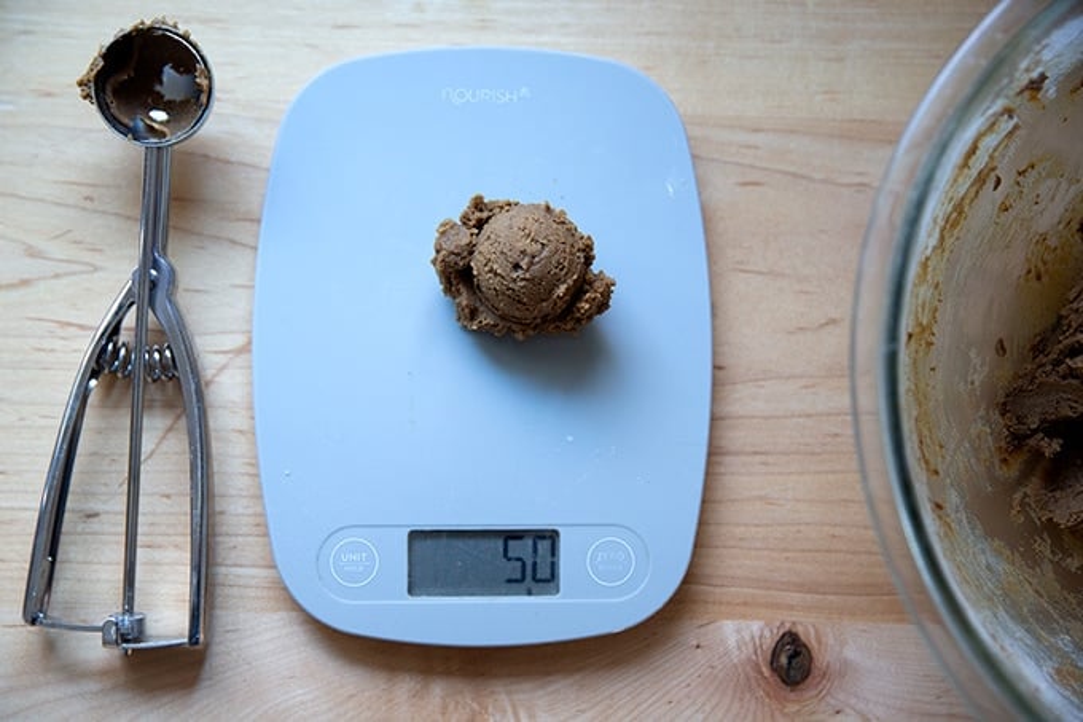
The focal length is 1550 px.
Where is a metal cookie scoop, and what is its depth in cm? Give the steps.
Pixel: (156, 121)
Edge pixels: (118, 647), (161, 21)
Apparent span = √((161 - 118)² + (647 - 21)²) = 627 px
Actual span ≈ 21.5 cm
Distance = focal length · actual span / apparent span = 1550 · 21.5 / 627 = 53.1 cm
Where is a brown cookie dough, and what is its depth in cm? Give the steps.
Pixel: (519, 270)
Edge pixels: (435, 243), (609, 300)
Apparent span = √((609 - 435)² + (300 - 243)²) = 183 px
Actual span ≈ 6.1 cm
Distance = focal length · actual span / apparent span = 1550 · 6.1 / 183 = 51.7 cm
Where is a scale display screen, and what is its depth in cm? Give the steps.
Pixel: (484, 563)
Edge pixels: (408, 563), (559, 561)
Apparent span = √((559 - 408)² + (563 - 561)²) = 151 px
Actual span ≈ 5.2 cm
Distance = focal length · actual span / apparent span = 1550 · 5.2 / 151 = 53.4 cm
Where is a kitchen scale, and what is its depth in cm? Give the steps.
Pixel: (449, 407)
Edge pixels: (469, 48), (483, 641)
Apparent span = √((483 - 469)² + (641 - 48)²) = 593 px
Actual span ≈ 20.5 cm
Distance = focal length · actual span / apparent span = 1550 · 20.5 / 593 = 53.6 cm
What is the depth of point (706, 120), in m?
0.56
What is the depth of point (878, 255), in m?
0.47
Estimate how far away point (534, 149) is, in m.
0.54
